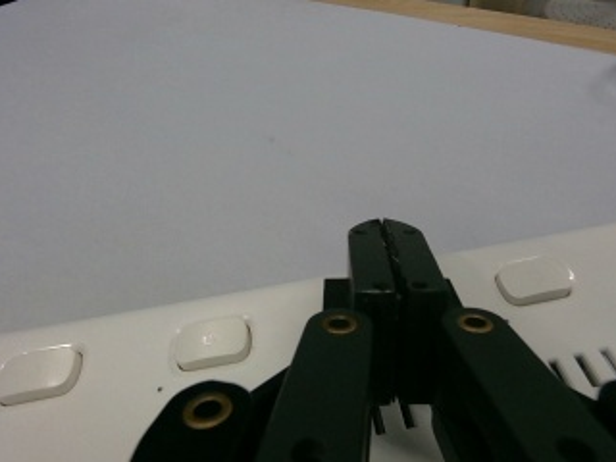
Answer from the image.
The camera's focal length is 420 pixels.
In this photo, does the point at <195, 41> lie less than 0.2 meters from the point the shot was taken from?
No.
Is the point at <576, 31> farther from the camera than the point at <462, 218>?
Yes.
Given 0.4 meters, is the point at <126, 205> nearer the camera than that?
Yes.
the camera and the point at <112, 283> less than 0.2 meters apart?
Yes.
